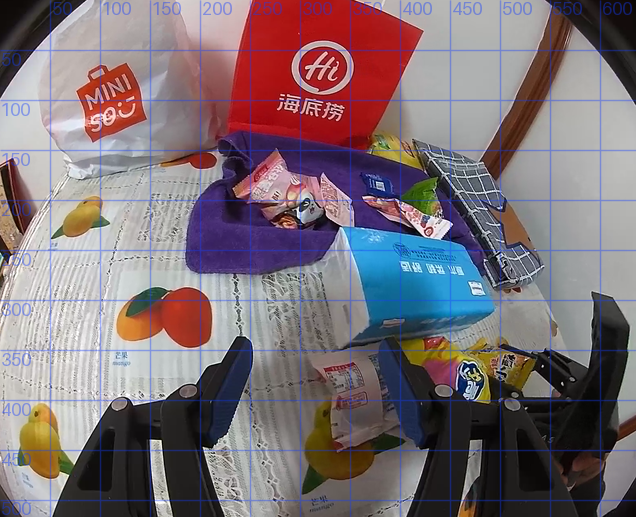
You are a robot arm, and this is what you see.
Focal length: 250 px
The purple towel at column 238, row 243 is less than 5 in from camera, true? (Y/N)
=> N
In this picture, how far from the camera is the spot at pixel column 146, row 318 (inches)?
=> 6.2 in
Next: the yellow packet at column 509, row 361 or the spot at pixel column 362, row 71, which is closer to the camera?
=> The yellow packet at column 509, row 361
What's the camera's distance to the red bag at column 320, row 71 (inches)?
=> 10.7 in
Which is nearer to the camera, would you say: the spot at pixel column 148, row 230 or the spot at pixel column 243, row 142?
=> The spot at pixel column 148, row 230
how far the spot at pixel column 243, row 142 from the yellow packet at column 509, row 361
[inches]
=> 15.9 in
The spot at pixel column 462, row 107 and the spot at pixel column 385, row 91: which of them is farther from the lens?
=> The spot at pixel column 462, row 107
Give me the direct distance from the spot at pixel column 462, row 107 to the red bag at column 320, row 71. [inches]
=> 16.7 in
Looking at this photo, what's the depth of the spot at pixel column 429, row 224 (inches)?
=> 11.0 in
